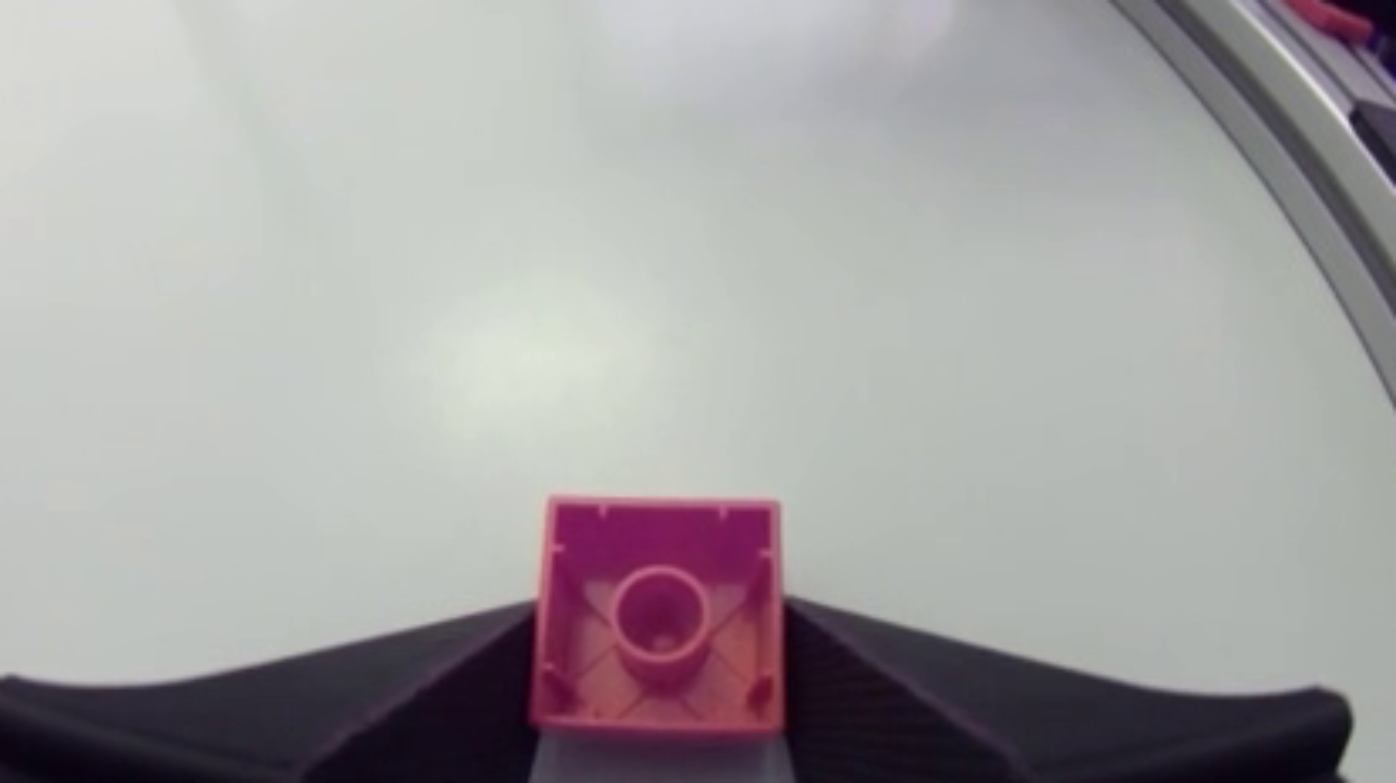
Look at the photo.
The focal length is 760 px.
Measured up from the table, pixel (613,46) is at 0cm.
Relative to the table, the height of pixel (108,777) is 7cm.
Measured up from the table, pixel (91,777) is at 7cm.
